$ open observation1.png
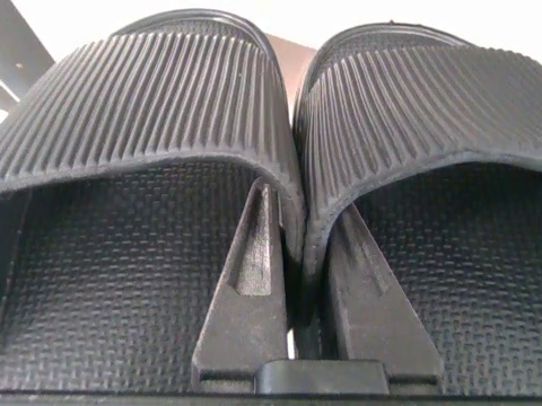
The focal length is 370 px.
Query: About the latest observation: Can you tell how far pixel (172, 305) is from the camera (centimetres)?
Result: ~12.4 cm
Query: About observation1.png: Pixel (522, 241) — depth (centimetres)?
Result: ~13.8 cm
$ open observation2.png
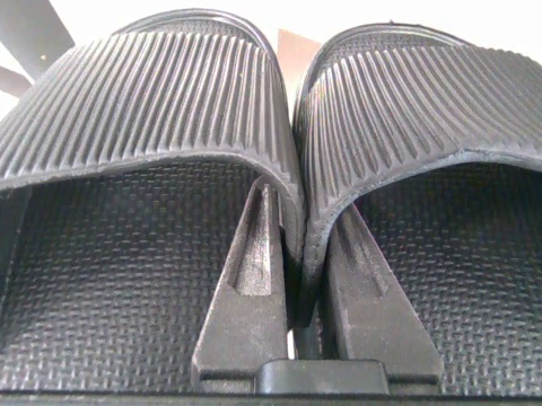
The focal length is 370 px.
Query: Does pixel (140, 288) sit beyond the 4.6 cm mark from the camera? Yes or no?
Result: yes
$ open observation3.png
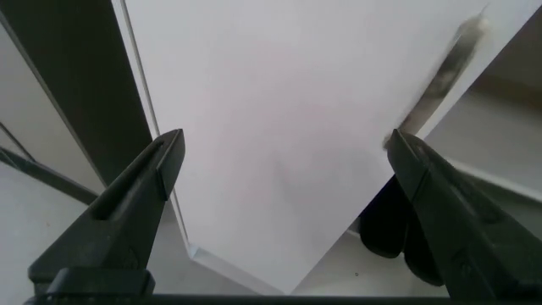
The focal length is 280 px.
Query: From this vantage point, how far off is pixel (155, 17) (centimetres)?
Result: ~26.9 cm
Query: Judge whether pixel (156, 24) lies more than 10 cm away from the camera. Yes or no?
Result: yes
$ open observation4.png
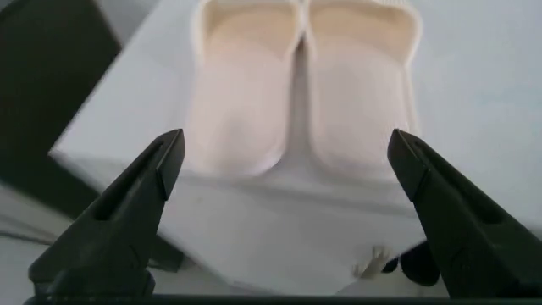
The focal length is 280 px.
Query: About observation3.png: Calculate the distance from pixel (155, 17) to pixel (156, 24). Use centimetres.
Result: ~0.7 cm
